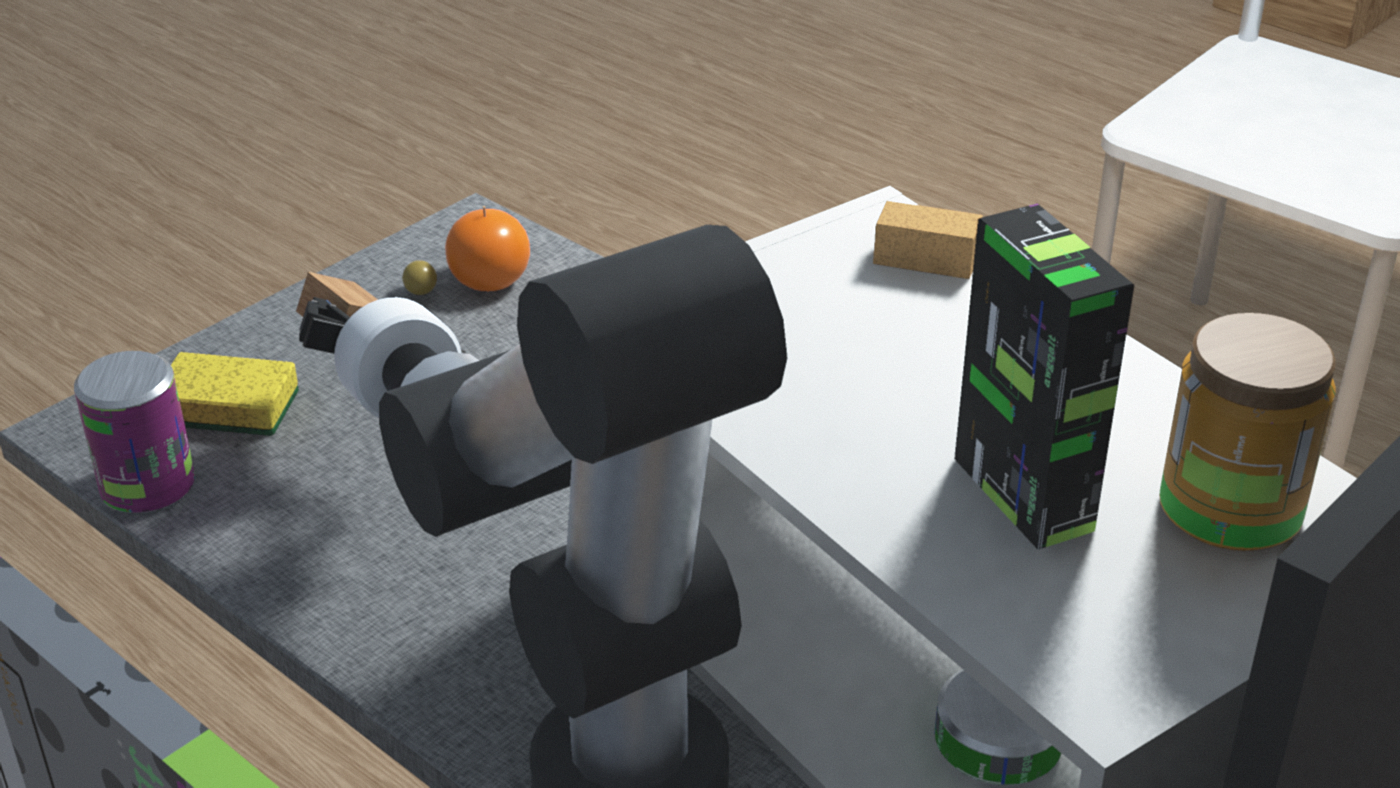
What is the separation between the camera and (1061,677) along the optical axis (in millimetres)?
1005

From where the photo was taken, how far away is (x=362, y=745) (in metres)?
2.234

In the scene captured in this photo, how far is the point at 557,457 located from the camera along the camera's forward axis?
1.104 m

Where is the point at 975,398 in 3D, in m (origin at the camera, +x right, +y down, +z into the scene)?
(0.164, 0.003, 1.111)

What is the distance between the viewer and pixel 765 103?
3.564 m

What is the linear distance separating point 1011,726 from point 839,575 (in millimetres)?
214

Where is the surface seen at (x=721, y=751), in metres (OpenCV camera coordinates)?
(0.014, 0.232, 1.214)

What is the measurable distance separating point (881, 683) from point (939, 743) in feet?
0.242

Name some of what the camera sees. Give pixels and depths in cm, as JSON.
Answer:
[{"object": "sponge", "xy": [234, 392], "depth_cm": 154.4}, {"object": "can", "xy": [988, 736], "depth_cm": 120.5}]

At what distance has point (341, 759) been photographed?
2.216m

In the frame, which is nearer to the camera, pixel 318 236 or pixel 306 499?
pixel 306 499

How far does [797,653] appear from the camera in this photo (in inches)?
51.83

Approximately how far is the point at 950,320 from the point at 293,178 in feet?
7.436

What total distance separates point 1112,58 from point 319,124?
5.104 feet

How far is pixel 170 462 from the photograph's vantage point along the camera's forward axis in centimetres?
144.8

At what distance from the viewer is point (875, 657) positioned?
51.69 inches

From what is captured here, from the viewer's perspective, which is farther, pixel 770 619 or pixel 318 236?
pixel 318 236
